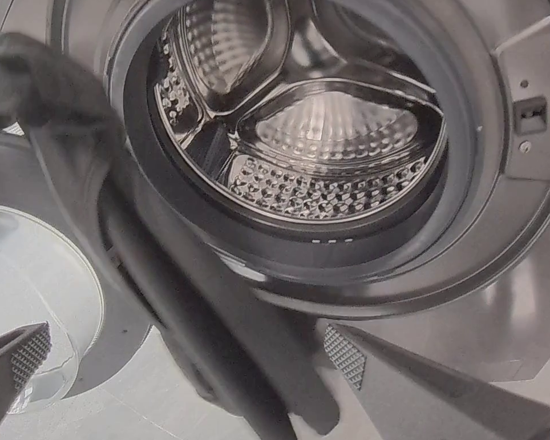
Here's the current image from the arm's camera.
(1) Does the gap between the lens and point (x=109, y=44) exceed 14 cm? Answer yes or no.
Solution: yes
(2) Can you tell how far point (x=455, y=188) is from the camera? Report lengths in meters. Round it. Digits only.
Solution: 0.21
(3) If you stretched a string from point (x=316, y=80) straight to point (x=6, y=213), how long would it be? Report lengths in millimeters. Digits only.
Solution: 487
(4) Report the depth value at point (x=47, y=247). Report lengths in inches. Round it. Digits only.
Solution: 11
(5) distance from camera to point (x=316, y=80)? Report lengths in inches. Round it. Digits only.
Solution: 18
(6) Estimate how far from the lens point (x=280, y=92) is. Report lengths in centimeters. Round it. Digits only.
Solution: 50
